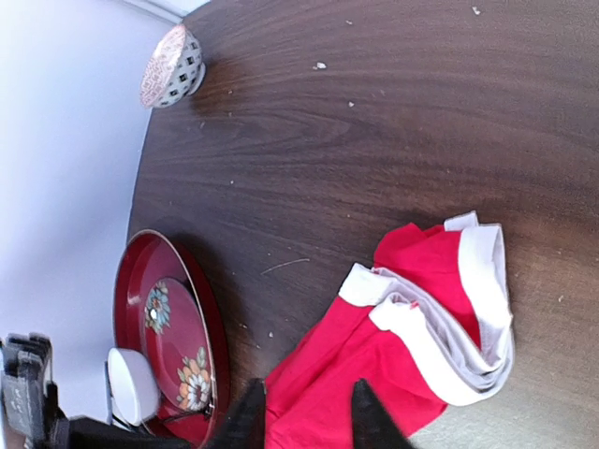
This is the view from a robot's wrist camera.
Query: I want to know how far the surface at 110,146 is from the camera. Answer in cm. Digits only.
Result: 46.0
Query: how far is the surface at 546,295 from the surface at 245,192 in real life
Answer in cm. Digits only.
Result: 25.8
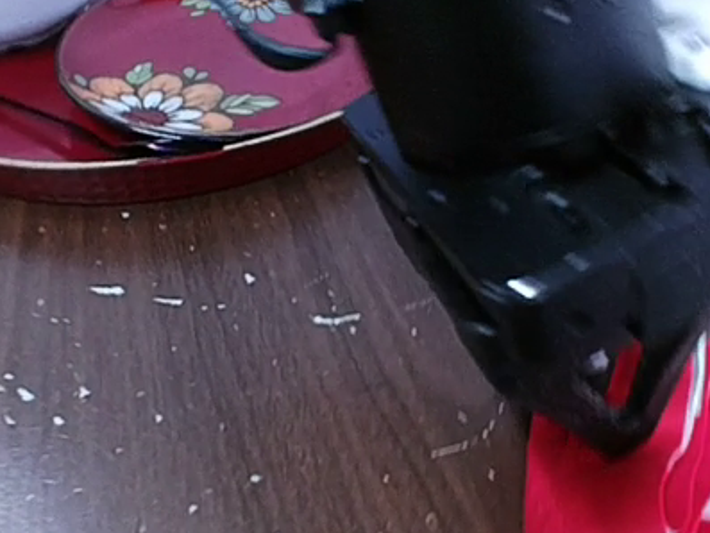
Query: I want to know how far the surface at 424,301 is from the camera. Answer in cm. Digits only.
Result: 21.4
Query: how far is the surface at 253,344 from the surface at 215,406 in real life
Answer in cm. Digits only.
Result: 2.5
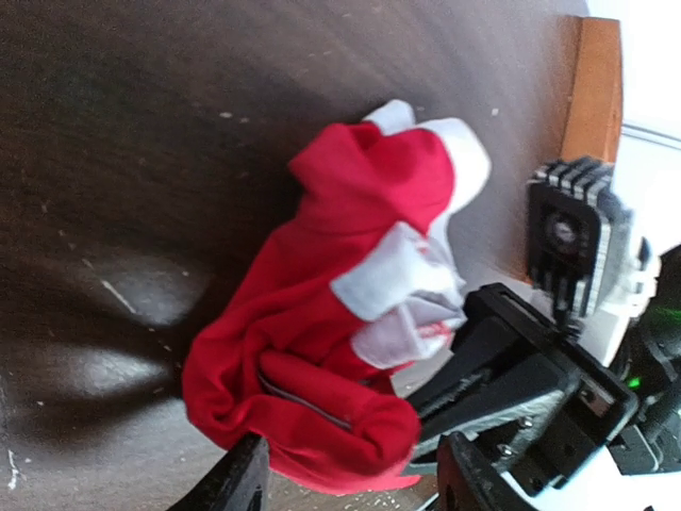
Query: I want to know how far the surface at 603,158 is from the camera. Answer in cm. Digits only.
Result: 30.0
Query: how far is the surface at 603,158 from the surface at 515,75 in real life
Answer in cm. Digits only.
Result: 19.2
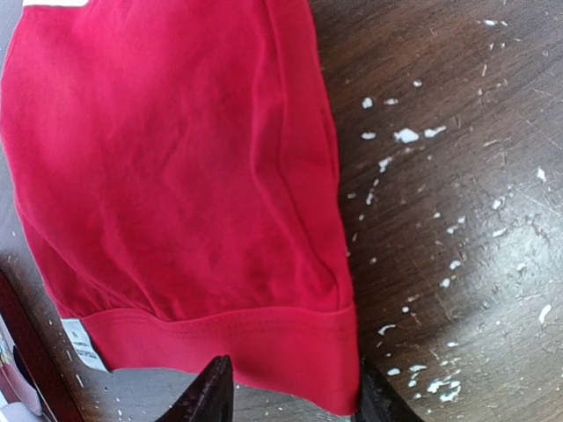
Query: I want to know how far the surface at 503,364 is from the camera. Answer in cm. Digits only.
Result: 7.7
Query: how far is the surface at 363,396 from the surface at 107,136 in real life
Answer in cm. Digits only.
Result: 13.6
